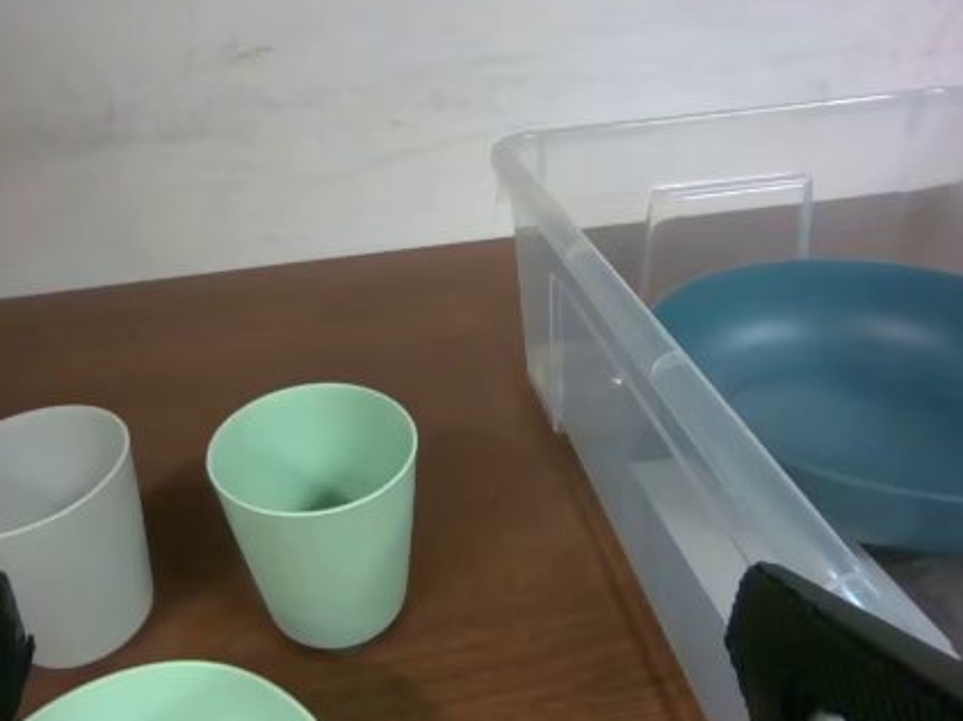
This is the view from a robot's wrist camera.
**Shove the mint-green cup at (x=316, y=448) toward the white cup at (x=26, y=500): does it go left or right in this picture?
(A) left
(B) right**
(A) left

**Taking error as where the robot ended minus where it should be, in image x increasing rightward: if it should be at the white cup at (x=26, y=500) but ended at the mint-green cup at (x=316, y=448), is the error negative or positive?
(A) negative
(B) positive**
(B) positive

